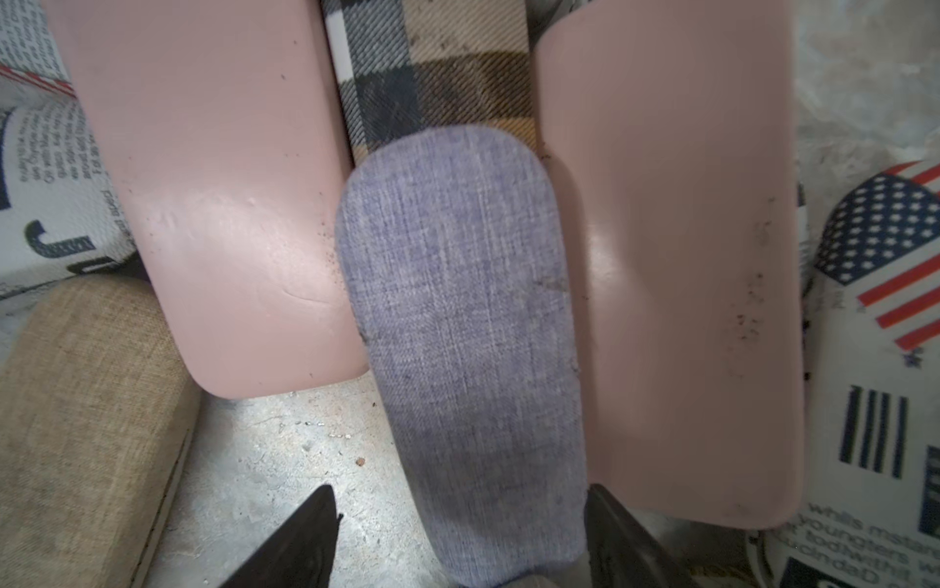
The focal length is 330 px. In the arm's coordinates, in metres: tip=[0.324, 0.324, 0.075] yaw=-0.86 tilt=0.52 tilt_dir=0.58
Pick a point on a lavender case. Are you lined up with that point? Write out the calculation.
Lavender case: at (457, 305)
Spot straight below the gripper: (455, 488)
Offset right in the image ≈ -0.002 m
Offset up in the image ≈ 0.052 m
Image right, in the arm's axes = (cos(yaw), sin(yaw)) = (cos(-0.86), sin(-0.86)) = (0.652, -0.758)
Image up, in the arm's axes = (-sin(yaw), cos(yaw)) = (0.758, 0.652)
Move = offset right · image right + offset up · image up = -0.002 · (0.652, -0.758) + 0.052 · (0.758, 0.652) = (0.038, 0.035) m
Goal = tip + move = (0.324, 0.324) + (0.038, 0.035) = (0.362, 0.359) m
Length of the move = √(0.038² + 0.035²) = 0.052 m
Lined up (within 0.02 m)? 0.052 ≥ 0.02, so no
